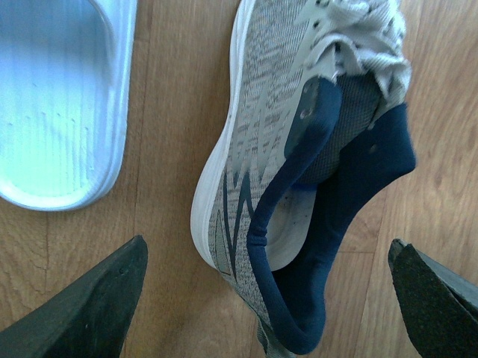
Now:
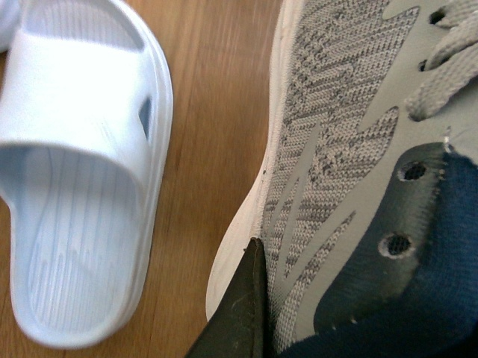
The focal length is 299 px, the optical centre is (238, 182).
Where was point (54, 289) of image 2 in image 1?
[26, 153]
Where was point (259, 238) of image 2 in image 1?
on the gripper
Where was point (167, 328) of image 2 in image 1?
[149, 196]
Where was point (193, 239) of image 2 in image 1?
[171, 106]
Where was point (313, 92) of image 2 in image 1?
moved
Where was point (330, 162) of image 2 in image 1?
moved
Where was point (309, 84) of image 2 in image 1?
moved
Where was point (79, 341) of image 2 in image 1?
[60, 204]
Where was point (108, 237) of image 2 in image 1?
[79, 98]
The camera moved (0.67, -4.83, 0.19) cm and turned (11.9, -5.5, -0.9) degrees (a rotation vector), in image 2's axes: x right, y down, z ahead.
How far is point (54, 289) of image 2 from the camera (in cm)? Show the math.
Same point in image 1: (26, 153)
Lens distortion: small
With the camera's turn undone = (26, 153) rotated by (-11.9, 5.5, 0.9) degrees = (66, 212)
Parallax in y = 212 - 289 = -77 px
Pixels from centre = 212 - 182 = 30 px
Depth = (focal length · move down - pixels from centre · move ahead) / parallax = (299 · (-4.83) - 30 · 0.19) / (-77) = (-1444.17 - 5.7) / (-77) = -1449.87 / (-77) = 18.8 cm
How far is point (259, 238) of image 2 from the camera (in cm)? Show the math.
Same point in image 1: it moves with the camera, so can't triangulate
Depth by eye ≈ 9.4 cm
